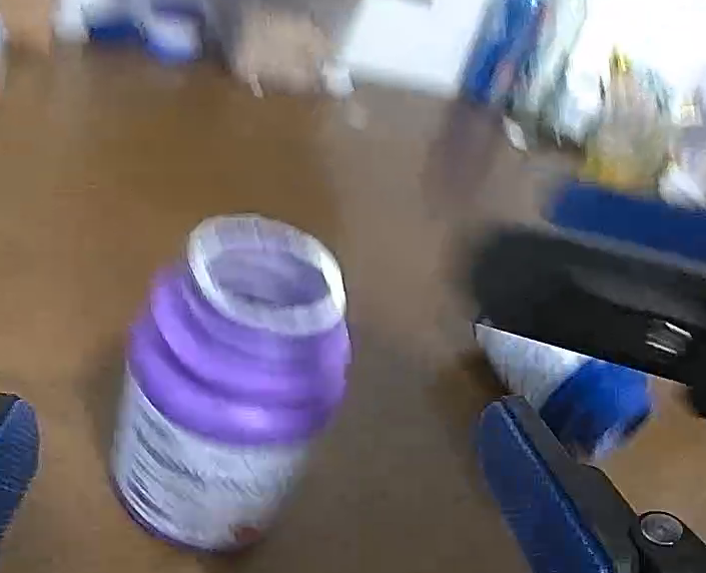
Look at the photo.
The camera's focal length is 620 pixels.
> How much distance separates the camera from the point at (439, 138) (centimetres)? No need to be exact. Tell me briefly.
The camera is 60 cm from the point at (439, 138).
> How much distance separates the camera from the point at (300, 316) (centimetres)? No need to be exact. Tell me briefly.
The camera is 16 cm from the point at (300, 316).
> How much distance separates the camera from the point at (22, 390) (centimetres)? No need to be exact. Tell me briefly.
The camera is 22 cm from the point at (22, 390).
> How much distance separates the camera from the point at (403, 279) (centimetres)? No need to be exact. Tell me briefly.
The camera is 37 cm from the point at (403, 279).
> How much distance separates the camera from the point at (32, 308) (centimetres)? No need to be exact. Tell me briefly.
The camera is 25 cm from the point at (32, 308).
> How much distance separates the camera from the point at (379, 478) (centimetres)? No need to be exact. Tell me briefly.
The camera is 25 cm from the point at (379, 478).
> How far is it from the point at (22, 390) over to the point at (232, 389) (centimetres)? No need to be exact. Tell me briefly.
~12 cm
